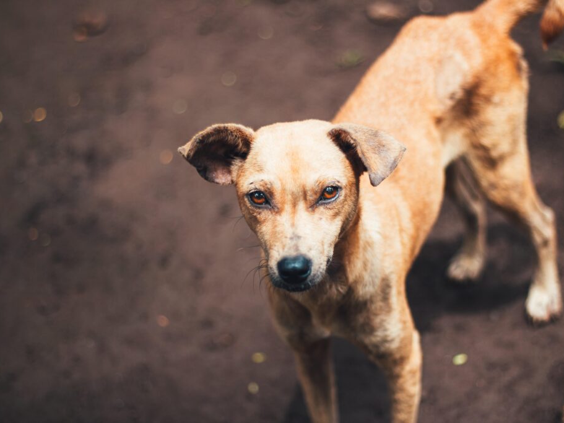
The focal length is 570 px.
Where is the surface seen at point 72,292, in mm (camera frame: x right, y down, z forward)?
(-2246, 871, 6153)

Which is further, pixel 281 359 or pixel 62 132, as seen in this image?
pixel 62 132

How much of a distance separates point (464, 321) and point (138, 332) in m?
3.15

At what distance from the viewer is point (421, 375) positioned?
16.0 feet

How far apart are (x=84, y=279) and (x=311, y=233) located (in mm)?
4022

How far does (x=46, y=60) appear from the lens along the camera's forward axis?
860cm

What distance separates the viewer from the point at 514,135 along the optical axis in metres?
4.52

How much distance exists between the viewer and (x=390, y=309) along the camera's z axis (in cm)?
366

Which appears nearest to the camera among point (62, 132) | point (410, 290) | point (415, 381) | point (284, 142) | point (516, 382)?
point (284, 142)

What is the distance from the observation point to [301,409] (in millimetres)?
4904

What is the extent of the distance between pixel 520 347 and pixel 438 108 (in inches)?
89.5

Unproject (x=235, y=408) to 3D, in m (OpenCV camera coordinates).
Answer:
(-0.41, 1.73, 5.00)

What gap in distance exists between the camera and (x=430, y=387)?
480cm

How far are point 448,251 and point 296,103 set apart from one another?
8.70ft

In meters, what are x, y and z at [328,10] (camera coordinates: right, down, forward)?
(0.66, -2.83, 8.01)

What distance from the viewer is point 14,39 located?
29.6 feet

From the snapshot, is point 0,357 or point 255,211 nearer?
point 255,211

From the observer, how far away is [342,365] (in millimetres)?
5122

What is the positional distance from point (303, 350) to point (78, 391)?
8.64 ft

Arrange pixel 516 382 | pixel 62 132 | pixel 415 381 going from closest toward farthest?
1. pixel 415 381
2. pixel 516 382
3. pixel 62 132

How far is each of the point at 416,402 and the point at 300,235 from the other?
1.82 metres

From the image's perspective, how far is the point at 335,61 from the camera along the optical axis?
743 centimetres

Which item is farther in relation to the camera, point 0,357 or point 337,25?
point 337,25
